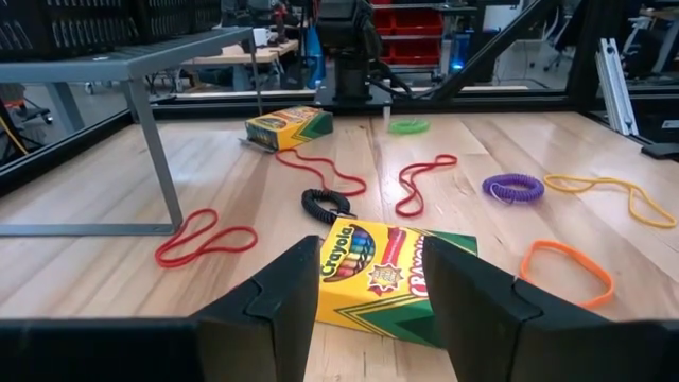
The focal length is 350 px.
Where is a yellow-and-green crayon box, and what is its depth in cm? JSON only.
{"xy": [387, 277], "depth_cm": 19.6}
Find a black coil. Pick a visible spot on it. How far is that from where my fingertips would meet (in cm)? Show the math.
Where the fingertips would meet: pixel (374, 254), depth ≈ 11.0 cm
Black coil: pixel (325, 202), depth ≈ 32.2 cm
Forward = object depth - fingertip depth = 32.2 - 11.0 = 21.2 cm
Right of the fingertips ≈ -2.6 cm
Down from the fingertips ≈ -1.2 cm
Distance = √(forward² + right² + down²) = √(21.2² + (-2.6)² + (-1.2)²) = 21.4 cm
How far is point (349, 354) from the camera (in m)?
0.185
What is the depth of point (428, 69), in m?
3.700
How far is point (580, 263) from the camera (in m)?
0.240
